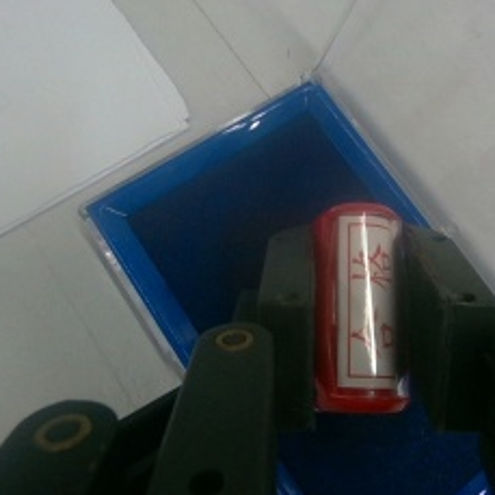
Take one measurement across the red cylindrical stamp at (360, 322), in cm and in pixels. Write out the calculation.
Actual span ≈ 3.9 cm
Edges: (359, 204), (362, 411)
Span in pixels = √((362 − 359)² + (411 − 204)²) = 207 px
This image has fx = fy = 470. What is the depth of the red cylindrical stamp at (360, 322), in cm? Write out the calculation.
Depth = focal length × actual span / span in pixels = 470 × 3.9 / 207 = 8.9 cm
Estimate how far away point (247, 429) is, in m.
0.053
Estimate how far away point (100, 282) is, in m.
0.145
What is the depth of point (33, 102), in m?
0.159
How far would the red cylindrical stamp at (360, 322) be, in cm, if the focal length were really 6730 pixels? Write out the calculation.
Depth = focal length × actual span / span in pixels = 6730 × 3.9 / 207 = 126.8 cm
